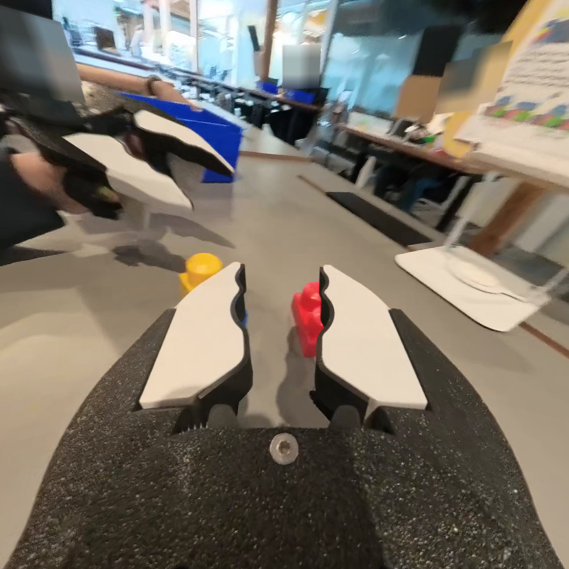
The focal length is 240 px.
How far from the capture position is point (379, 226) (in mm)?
487

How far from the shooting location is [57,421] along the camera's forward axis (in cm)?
13.7

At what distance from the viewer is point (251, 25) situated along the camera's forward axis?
2830mm

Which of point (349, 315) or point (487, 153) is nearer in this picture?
point (349, 315)

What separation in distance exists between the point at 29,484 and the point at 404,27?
578.6cm

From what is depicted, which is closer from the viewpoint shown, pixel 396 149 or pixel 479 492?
pixel 479 492

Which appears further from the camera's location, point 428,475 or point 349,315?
point 349,315

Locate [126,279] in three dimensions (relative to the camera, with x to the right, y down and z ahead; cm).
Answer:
(-15.4, -0.5, 23.3)

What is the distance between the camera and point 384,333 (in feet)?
0.27

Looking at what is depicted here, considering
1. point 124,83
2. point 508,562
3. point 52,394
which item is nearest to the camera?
point 508,562

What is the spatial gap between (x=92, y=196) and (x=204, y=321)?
17.2 centimetres

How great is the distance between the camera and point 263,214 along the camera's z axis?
1.376ft

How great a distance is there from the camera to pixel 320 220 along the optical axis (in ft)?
1.48

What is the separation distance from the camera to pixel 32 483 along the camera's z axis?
116mm

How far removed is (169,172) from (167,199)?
8.8cm

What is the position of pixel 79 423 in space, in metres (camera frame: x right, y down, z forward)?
(-0.048, 0.033, 0.056)

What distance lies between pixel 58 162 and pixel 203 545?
8.84 inches

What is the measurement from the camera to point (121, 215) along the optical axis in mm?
205

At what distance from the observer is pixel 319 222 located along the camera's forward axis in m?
0.44

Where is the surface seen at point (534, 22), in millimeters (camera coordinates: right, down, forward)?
(318, -334, 304)

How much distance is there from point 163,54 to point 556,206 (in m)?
6.81

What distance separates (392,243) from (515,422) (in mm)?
304

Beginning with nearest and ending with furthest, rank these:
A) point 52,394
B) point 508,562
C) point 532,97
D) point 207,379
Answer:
point 508,562, point 207,379, point 52,394, point 532,97

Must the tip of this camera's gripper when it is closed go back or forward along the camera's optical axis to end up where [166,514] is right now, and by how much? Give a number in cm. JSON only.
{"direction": "back", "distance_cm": 10.3}

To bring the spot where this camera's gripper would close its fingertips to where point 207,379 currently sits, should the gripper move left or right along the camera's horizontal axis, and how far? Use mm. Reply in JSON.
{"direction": "left", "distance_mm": 21}

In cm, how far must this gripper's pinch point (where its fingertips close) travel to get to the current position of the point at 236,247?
19.1

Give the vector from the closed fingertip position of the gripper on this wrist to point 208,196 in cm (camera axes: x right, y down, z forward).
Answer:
(-13.6, -14.8, 28.5)
